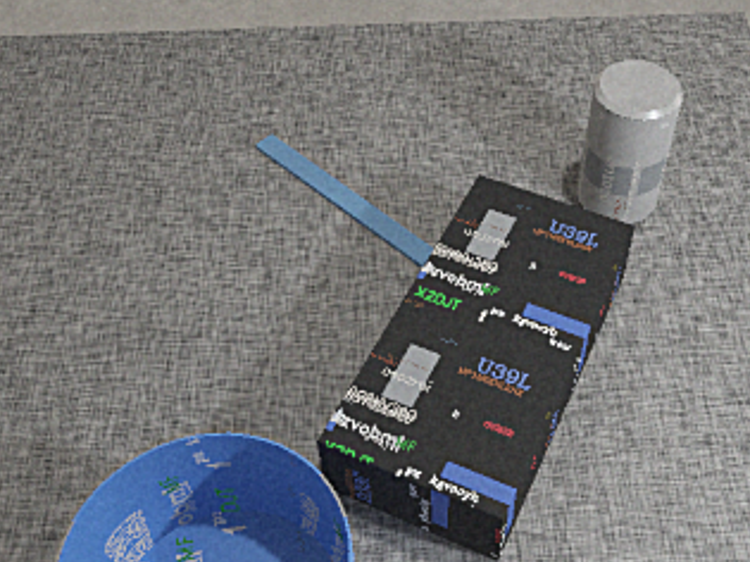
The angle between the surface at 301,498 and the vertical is 6 deg.
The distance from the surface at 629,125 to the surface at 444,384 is 240 mm.
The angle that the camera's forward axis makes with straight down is 39 deg.
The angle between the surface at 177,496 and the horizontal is 83 deg.
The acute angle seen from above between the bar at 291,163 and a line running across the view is 45 deg.
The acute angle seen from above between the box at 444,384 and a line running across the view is 63 deg.
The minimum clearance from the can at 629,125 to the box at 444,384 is 46 mm.
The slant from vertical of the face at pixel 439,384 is 90 deg.
